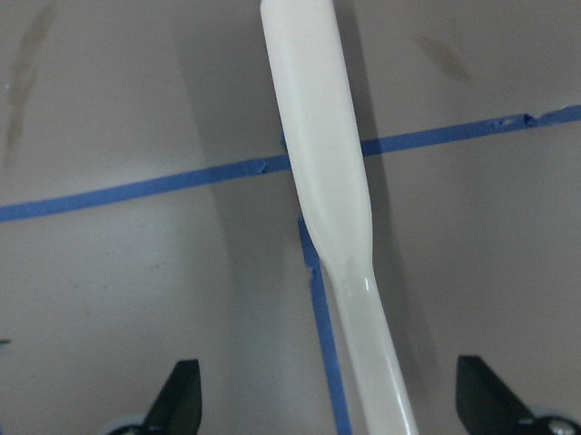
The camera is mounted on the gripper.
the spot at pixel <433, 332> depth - 11 inches
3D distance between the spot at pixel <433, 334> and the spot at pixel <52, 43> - 12 inches
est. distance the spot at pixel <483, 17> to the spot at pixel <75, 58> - 10 inches
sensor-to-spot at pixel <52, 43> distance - 11 inches
